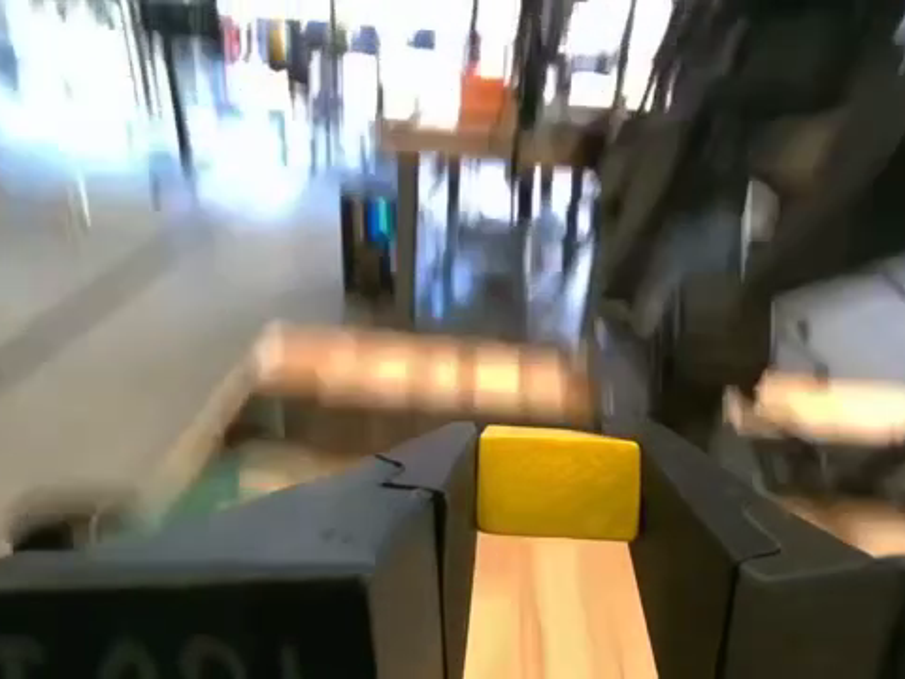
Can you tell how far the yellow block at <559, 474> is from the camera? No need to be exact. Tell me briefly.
Estimated at 3 inches.
